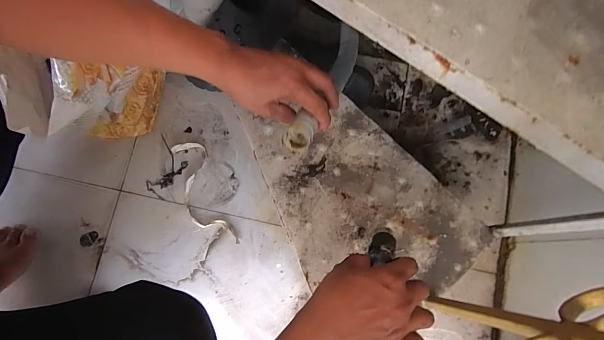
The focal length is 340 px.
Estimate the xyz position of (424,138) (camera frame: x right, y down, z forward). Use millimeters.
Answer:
(231, -58, 679)

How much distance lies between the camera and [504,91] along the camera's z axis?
0.340 meters

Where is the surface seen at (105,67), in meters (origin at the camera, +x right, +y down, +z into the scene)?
(-0.242, -0.125, 0.398)

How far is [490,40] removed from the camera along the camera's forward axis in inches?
13.91

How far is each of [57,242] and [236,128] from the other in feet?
1.299

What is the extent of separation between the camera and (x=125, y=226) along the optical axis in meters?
0.584

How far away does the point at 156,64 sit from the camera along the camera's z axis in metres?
0.330

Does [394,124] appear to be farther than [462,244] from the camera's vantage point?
Yes

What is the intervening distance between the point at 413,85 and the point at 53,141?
709 mm

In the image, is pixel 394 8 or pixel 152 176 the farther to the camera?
pixel 152 176

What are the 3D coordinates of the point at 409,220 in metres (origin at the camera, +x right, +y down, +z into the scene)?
(0.158, 0.077, 0.522)

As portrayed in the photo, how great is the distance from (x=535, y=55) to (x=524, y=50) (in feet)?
0.037

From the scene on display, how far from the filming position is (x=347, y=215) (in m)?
0.511

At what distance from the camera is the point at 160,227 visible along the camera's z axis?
0.589 m

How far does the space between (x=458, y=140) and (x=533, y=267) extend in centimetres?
25.3

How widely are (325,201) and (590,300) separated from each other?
30.2cm

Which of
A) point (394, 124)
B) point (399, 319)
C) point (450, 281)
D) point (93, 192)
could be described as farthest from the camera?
point (394, 124)

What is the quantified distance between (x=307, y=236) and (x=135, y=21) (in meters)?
0.343

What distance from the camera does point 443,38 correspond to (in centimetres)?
34.6

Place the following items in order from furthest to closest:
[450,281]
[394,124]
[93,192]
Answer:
1. [394,124]
2. [93,192]
3. [450,281]

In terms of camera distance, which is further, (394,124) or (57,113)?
(394,124)

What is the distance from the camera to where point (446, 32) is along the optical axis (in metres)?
0.348

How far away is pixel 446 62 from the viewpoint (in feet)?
1.127
